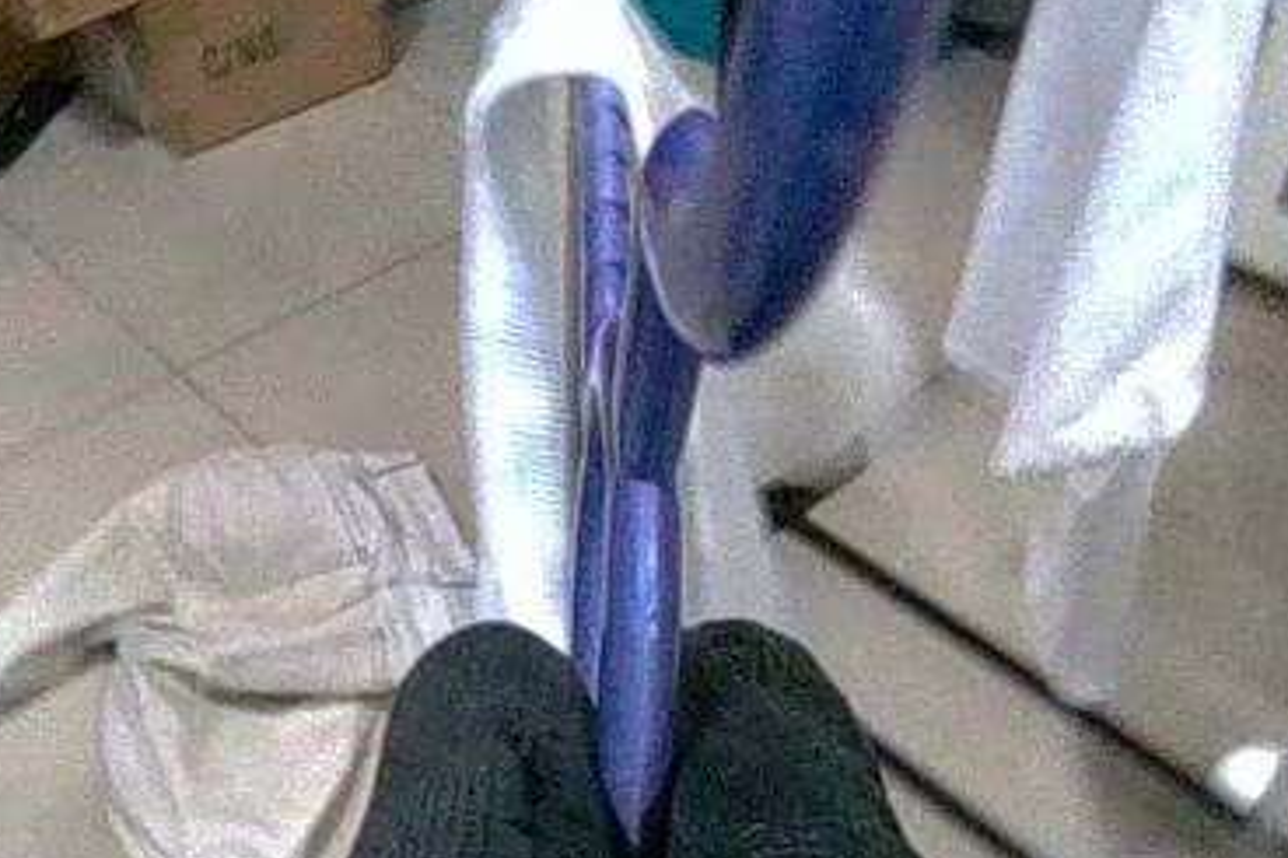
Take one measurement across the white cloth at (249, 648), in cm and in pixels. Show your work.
Actual span ~ 38.2 cm
Edges: (110, 791), (426, 468)
Span in the image = sqrt((426 - 110)**2 + (791 - 468)**2) = 452 px
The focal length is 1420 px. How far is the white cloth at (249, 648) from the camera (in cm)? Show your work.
Depth = focal length * actual span / span in the image = 1420 * 38.2 / 452 = 120.0 cm
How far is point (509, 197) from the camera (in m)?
0.140
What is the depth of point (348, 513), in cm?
117.6
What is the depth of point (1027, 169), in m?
0.805
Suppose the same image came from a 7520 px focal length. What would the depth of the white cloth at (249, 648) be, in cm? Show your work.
Depth = focal length * actual span / span in the image = 7520 * 38.2 / 452 = 635.5 cm
